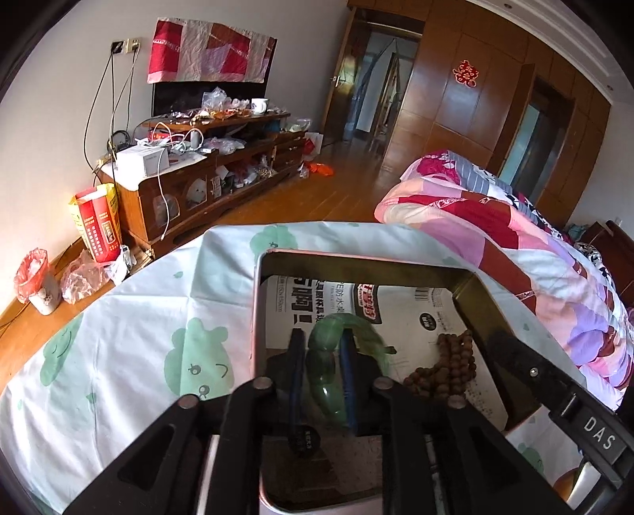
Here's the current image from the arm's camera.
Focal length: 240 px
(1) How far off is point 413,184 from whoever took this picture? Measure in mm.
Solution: roughly 846 millimeters
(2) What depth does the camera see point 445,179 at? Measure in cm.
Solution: roughly 90 centimeters
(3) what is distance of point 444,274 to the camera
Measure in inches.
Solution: roughly 8 inches
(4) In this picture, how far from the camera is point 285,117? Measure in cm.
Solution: roughly 134 centimeters
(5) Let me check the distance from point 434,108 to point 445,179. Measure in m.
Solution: roughly 1.98 meters
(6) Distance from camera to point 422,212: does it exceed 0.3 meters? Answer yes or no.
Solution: yes
